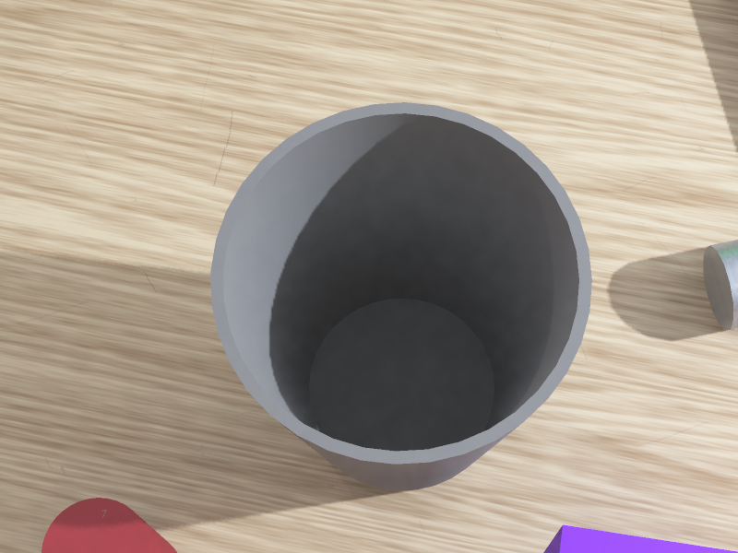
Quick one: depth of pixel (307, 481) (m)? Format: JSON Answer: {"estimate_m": 0.434}
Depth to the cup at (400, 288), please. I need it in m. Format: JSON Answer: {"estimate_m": 0.441}
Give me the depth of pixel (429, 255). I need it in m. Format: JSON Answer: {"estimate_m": 0.418}
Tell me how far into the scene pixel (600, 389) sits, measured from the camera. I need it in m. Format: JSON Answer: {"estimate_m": 0.441}
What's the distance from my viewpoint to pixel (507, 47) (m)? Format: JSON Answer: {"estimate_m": 0.479}
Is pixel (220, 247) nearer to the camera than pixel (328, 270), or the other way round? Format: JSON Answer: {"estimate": "pixel (220, 247)"}
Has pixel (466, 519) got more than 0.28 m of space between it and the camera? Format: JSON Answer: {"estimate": true}
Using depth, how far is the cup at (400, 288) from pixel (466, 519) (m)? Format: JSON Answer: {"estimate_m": 0.073}
